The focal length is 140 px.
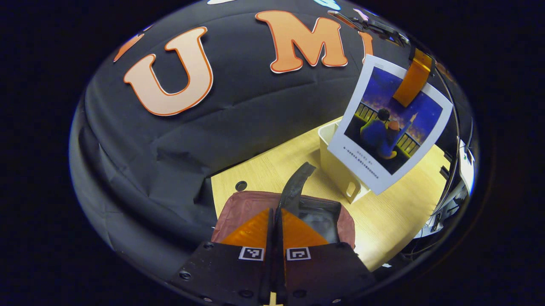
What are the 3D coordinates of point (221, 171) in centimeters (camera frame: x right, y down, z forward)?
(-25.7, 8.9, 65.7)

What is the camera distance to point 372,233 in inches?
10.74

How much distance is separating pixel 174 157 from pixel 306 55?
0.673 metres

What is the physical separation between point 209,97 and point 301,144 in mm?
472

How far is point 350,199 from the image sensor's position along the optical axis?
1.237ft

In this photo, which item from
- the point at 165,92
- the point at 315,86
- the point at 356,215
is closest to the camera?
the point at 165,92

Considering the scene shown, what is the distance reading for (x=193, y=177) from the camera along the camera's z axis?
21.83 inches

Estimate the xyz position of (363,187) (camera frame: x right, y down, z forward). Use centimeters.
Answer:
(32.8, 12.6, 39.5)

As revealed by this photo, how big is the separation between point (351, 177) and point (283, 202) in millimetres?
283

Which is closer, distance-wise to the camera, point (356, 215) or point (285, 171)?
point (356, 215)

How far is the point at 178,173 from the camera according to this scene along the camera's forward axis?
0.503m

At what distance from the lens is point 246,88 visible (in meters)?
0.378

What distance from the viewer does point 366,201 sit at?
0.363m

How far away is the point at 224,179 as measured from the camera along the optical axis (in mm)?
623

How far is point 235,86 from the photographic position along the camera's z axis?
0.358 m

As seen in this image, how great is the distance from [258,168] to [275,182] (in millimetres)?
116

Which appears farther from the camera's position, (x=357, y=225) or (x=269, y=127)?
(x=269, y=127)

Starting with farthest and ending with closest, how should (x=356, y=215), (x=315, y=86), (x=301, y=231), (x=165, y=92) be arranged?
1. (x=315, y=86)
2. (x=356, y=215)
3. (x=165, y=92)
4. (x=301, y=231)

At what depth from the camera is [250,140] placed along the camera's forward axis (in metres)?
0.564

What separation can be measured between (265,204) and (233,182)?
10.50 inches

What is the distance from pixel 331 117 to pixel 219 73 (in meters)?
0.605

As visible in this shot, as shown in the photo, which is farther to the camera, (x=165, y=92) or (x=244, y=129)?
(x=244, y=129)

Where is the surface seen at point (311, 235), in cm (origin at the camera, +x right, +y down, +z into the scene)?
(3.0, 6.8, 8.4)
